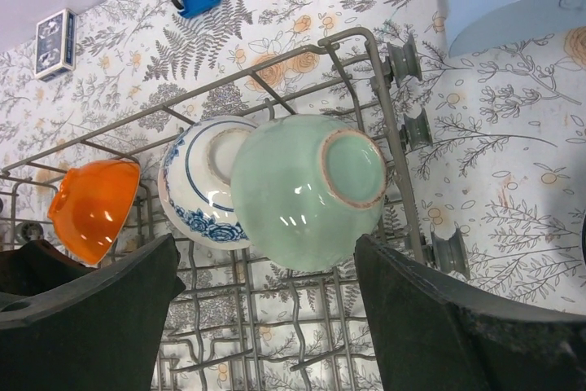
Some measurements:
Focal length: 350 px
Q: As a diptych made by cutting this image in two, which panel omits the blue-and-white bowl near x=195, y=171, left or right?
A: Right.
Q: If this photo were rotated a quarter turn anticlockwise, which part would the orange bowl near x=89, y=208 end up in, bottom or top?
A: Bottom.
